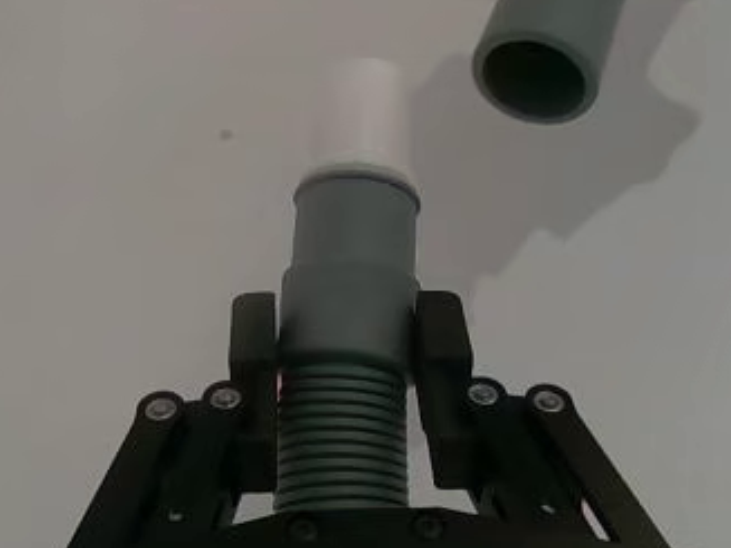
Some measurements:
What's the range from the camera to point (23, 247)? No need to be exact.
31 centimetres
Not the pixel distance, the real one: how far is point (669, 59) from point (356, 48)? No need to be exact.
12 centimetres
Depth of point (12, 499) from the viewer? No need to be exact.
26 centimetres
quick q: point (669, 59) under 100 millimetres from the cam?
Nope
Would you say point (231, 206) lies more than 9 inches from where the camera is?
Yep
